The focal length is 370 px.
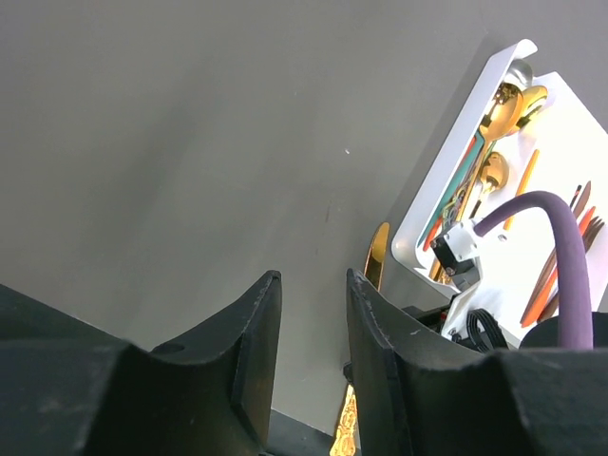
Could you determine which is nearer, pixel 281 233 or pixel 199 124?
pixel 199 124

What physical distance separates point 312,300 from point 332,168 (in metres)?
0.118

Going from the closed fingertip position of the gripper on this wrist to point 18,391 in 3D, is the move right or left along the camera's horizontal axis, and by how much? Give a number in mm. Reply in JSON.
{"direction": "left", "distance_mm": 26}

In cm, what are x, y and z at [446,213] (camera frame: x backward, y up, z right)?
(-36.3, 1.5, 13.4)

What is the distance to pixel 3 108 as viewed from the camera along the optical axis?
0.783 ft

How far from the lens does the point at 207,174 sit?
0.290 metres

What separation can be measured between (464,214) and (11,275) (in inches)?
15.10

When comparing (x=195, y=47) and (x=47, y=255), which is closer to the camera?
(x=47, y=255)

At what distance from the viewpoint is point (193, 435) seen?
0.174 feet

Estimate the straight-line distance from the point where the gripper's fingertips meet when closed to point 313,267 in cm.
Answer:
17.8

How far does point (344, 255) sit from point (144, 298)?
0.169m

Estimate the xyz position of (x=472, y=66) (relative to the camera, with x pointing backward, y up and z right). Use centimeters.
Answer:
(-39.4, 17.4, 17.6)

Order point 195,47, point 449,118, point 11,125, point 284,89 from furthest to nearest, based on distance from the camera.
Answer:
point 449,118, point 284,89, point 195,47, point 11,125

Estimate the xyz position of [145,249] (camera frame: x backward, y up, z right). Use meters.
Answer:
(-0.274, -0.015, -0.121)

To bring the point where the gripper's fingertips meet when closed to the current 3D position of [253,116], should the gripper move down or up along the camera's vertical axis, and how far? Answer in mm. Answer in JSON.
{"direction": "up", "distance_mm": 111}

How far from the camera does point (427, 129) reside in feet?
1.224

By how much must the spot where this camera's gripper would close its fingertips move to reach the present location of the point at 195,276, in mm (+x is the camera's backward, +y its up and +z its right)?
(-138, -18, -89)

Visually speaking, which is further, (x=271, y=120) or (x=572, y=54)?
(x=572, y=54)

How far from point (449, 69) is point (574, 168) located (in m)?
0.217

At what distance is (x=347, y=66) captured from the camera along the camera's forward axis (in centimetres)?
33.6

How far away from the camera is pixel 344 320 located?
0.339 meters

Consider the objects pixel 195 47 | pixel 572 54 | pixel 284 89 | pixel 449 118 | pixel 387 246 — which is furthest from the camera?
pixel 572 54

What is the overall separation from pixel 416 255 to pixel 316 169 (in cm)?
11.9

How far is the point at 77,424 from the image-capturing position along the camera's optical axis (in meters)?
0.030

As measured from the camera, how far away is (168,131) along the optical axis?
0.912ft

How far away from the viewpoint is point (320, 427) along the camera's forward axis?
1.086 feet
